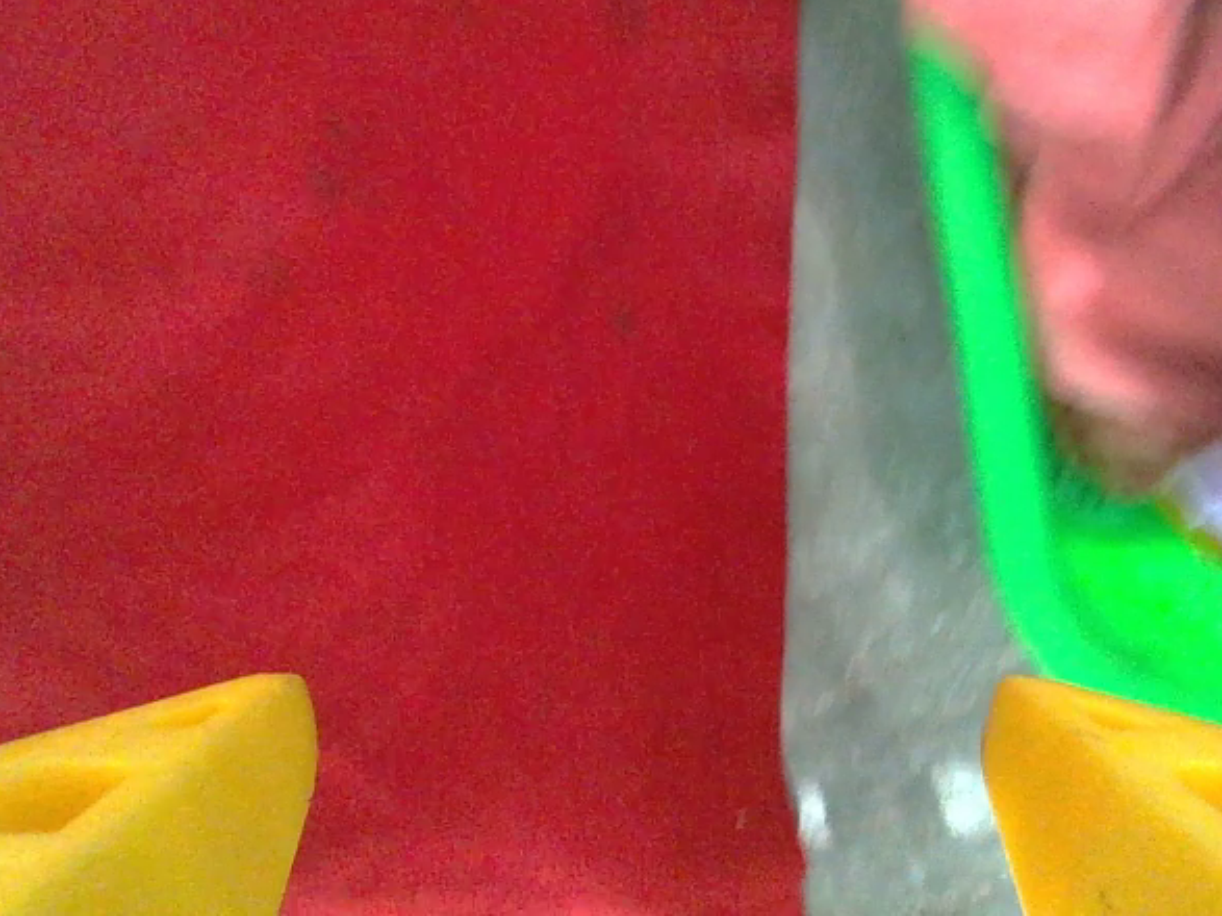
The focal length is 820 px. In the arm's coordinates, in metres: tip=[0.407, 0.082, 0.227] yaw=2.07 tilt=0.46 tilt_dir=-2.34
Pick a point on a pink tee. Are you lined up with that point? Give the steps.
Pink tee: at (1096, 167)
Spot straight below the gripper: (731, 494)
Error right in the picture ~ 0.085 m
Error up in the picture ~ 0.086 m
Picture right, in the arm's axes = (cos(yaw), sin(yaw)) = (cos(2.07), sin(2.07)) = (-0.479, 0.878)
Picture up, in the arm's axes = (-sin(yaw), cos(yaw)) = (-0.878, -0.479)
Move = error right * picture right + error up * picture up = 0.085 * (-0.479, 0.878) + 0.086 * (-0.878, -0.479) = (-0.116, 0.033) m
Target = tip + move = (0.407, 0.082) + (-0.116, 0.033) = (0.291, 0.115) m
Length of the move = sqrt((-0.116)**2 + 0.033**2) = 0.121 m
Lined up (within 0.02 m)? 0.121 >= 0.02, so no
